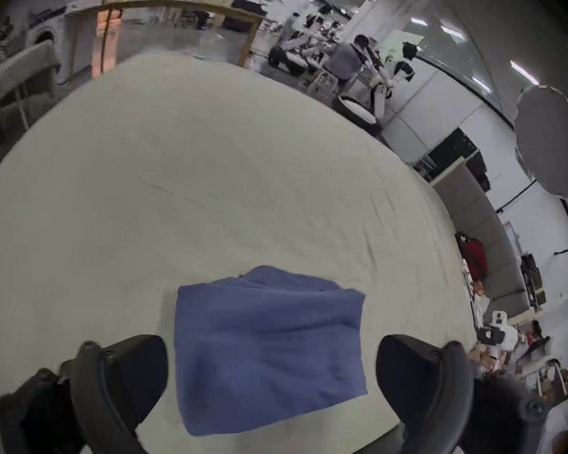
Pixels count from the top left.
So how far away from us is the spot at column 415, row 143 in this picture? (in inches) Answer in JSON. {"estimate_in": 99.1}
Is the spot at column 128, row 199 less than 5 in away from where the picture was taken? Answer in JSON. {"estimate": false}
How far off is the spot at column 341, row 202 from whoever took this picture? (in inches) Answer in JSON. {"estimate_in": 16.6}
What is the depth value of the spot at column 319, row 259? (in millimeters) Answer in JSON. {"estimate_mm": 304}
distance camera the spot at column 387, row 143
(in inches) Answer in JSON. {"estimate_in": 118.5}
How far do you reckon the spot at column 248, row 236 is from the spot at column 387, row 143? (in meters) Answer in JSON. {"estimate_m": 3.632}
